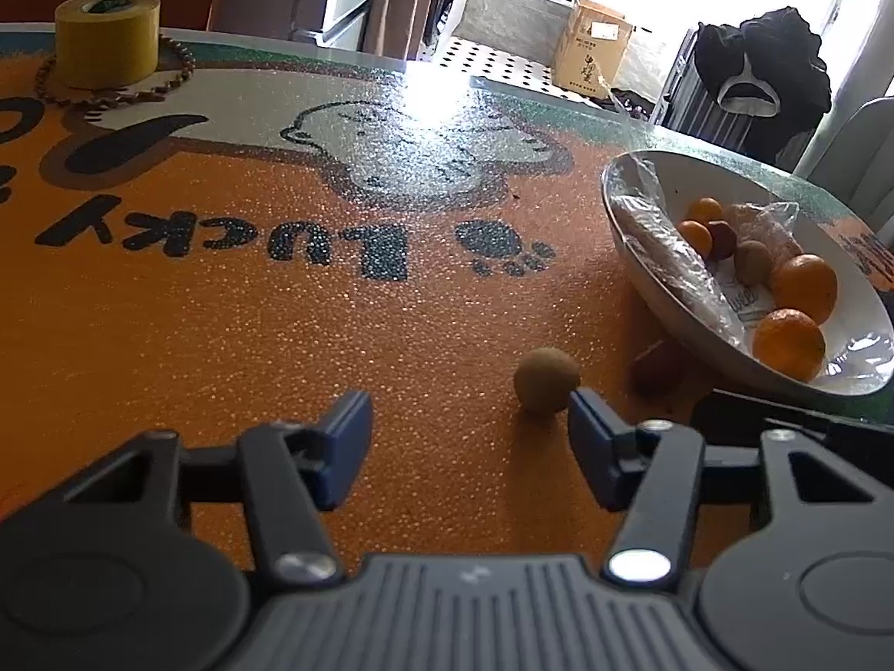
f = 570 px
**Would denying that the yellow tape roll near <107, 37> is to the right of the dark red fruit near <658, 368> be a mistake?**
No

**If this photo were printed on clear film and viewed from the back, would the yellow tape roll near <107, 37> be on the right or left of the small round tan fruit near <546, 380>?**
Right

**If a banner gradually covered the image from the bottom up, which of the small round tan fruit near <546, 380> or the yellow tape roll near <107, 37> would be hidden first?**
The small round tan fruit

